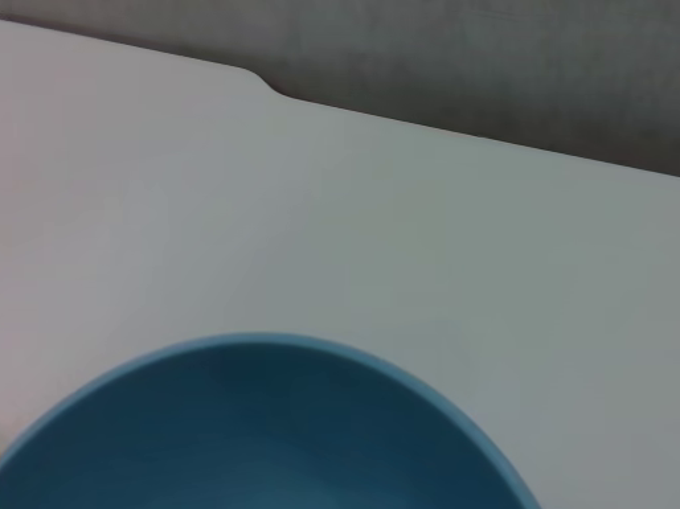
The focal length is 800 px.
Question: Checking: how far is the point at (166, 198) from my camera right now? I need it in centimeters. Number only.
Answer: 50.2

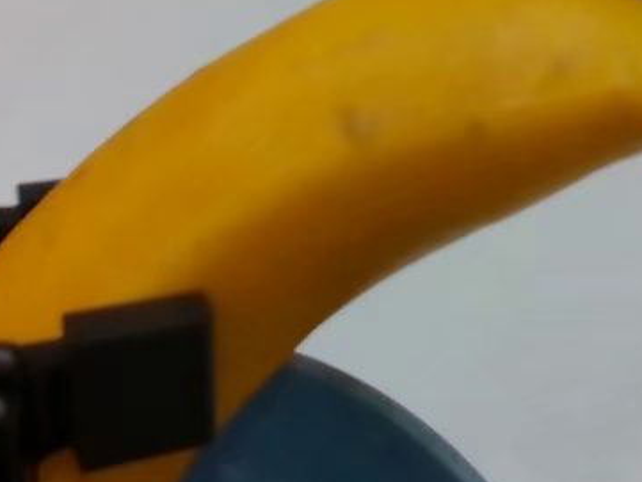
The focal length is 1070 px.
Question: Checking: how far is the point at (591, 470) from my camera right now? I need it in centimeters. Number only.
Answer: 34.7

